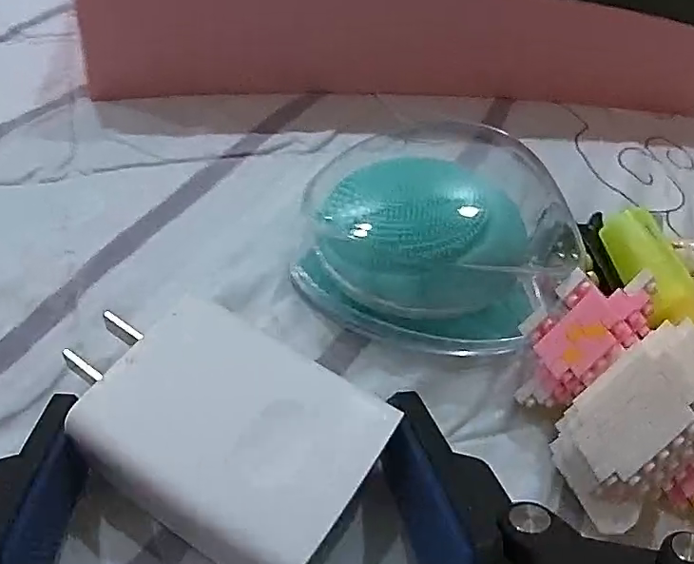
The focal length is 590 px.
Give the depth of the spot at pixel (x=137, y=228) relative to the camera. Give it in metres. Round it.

0.15

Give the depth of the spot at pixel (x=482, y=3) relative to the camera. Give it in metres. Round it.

0.18

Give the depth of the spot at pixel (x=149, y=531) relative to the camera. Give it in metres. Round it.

0.10

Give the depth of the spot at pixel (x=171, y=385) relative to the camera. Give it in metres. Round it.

0.10

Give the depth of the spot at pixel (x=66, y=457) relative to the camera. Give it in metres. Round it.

0.09

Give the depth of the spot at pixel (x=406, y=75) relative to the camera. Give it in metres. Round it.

0.20

